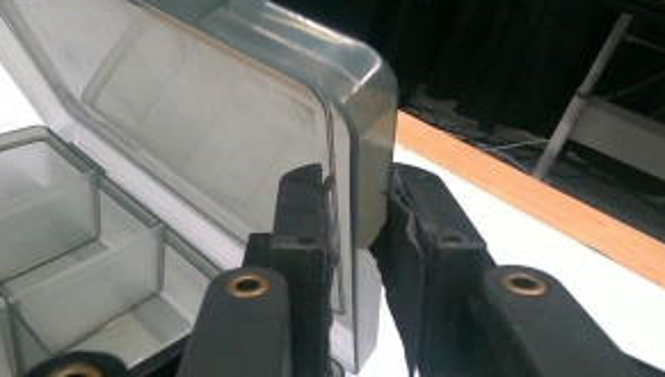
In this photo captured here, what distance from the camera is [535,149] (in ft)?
6.204

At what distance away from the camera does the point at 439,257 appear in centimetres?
7.6

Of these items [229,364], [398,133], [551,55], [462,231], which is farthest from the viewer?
[551,55]

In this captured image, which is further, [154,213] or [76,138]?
[76,138]

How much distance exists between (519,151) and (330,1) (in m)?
0.890

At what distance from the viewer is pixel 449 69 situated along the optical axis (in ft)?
6.703

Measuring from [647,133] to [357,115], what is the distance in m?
1.635

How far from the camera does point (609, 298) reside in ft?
0.985

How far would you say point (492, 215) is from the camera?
0.342 meters

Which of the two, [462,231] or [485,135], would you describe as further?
[485,135]

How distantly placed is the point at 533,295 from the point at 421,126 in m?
0.421

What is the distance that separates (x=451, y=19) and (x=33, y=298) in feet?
6.582

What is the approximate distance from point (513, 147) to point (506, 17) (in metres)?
0.487

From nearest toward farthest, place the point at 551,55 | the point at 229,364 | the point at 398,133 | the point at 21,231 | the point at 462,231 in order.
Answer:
1. the point at 229,364
2. the point at 462,231
3. the point at 21,231
4. the point at 398,133
5. the point at 551,55

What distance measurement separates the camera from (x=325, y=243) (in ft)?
0.260

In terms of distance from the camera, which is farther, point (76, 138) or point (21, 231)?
point (76, 138)

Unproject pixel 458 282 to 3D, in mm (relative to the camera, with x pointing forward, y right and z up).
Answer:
(77, 19, -14)

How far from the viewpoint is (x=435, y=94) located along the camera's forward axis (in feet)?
6.985

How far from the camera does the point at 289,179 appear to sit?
0.095 m

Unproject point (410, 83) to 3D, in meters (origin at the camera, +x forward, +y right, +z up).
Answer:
(1.907, 0.296, 0.404)

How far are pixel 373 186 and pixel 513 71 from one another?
2.015m

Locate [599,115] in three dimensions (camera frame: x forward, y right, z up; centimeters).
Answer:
(148.5, 78.9, 21.7)

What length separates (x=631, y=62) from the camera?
1.529 meters
